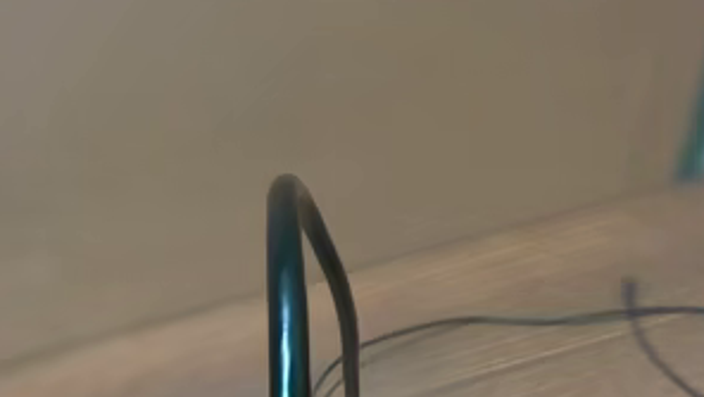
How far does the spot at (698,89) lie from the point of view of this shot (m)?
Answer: 0.806 metres
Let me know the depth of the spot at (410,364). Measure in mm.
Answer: 707 millimetres
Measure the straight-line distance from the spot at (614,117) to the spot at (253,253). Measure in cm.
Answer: 38.5 centimetres
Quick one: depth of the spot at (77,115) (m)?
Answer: 0.616 metres
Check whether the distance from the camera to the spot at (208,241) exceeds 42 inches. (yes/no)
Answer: no
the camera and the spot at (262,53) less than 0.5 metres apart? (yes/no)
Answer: no
